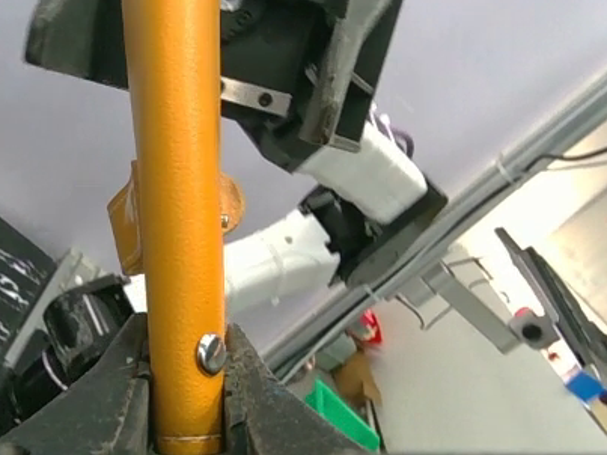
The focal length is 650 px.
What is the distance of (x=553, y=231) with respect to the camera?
336.1cm

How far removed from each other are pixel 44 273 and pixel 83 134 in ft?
0.566

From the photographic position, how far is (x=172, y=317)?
11.6 cm

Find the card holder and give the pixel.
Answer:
[125, 231]

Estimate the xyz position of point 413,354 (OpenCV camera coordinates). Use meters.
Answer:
(0.622, 0.744, 3.913)

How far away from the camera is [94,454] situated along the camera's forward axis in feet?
0.226

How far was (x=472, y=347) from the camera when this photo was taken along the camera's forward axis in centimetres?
353.2

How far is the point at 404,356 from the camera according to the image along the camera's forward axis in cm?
397.7

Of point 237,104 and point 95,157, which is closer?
point 237,104

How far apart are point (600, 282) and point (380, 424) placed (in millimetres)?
1437

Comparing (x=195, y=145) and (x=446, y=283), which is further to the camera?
(x=446, y=283)

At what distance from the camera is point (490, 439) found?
3.122 m

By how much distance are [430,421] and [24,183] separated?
10.235 ft

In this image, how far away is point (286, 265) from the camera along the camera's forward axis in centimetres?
57.8

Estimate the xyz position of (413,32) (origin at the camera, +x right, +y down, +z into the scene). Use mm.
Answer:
(116, -212, 743)

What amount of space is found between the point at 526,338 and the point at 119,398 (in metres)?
0.912

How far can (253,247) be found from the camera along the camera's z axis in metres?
0.574

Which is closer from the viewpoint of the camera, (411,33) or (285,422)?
(285,422)
